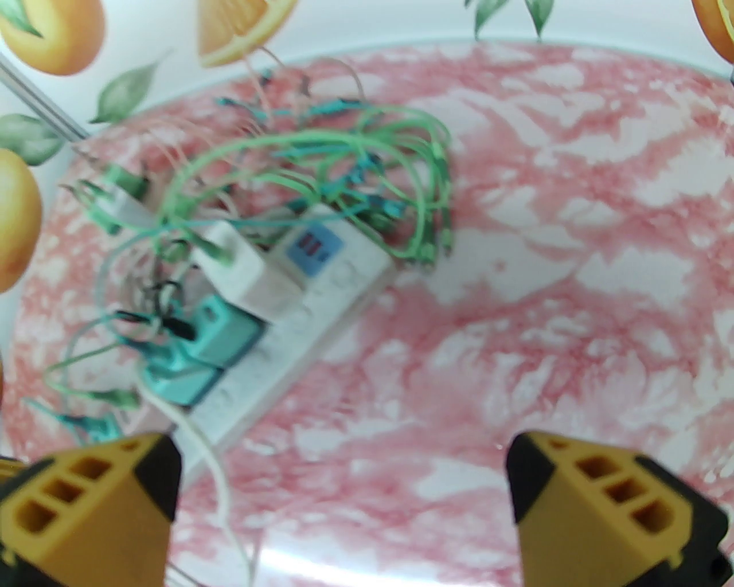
1. Which one is deeper in the image, the white adapter seen at x=246, y=270 or point x=81, y=254?
Point x=81, y=254
2. whats closer to the camera point x=92, y=354 or point x=77, y=53
Point x=92, y=354
3. Is point x=647, y=136 farther from the camera than point x=217, y=149? Reply YES or NO.
NO
4. I need the actual distance from the white adapter seen at x=246, y=270 to point x=647, y=136, not the on-screen one. Answer in cm. Say it as you would aloud.
Thirty-six centimetres
5. What depth would a depth sensor at the camera report for point x=355, y=97, in cm? Say it as you would aloud.
Thirty-six centimetres
6. What is the distance between the camera and point x=305, y=294, in cm? Say it as you would aloud.
Twenty-six centimetres
